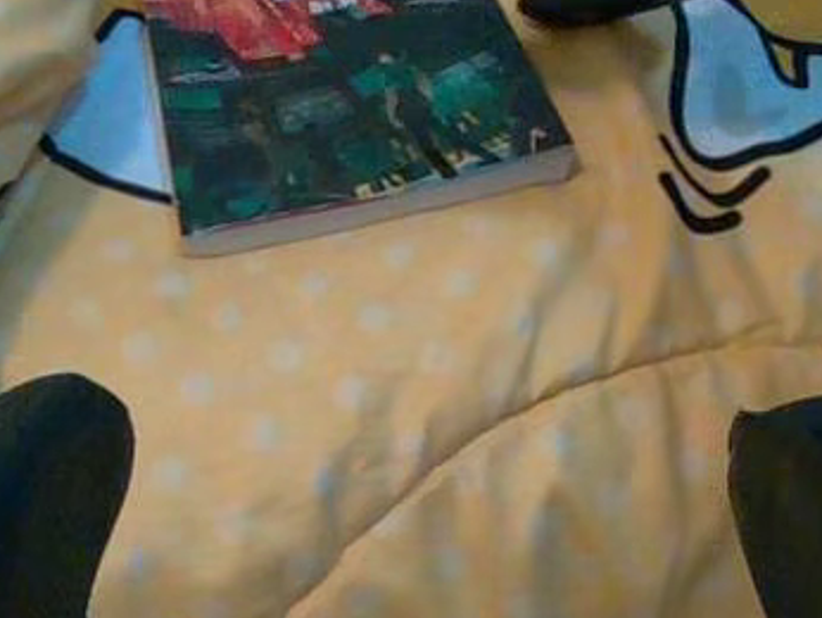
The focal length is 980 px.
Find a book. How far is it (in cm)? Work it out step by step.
Pixel: (345, 82)
Opposite edges: (156, 95), (503, 14)
Apparent size = √((503 − 156)² + (95 − 14)²) = 356 px
Actual size ≈ 14.3 cm
Distance from the camera = focal length × actual size / apparent size = 980 × 14.3 / 356 = 39.4 cm
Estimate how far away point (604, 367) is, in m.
0.318
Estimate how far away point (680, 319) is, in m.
0.326
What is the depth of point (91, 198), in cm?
35.6
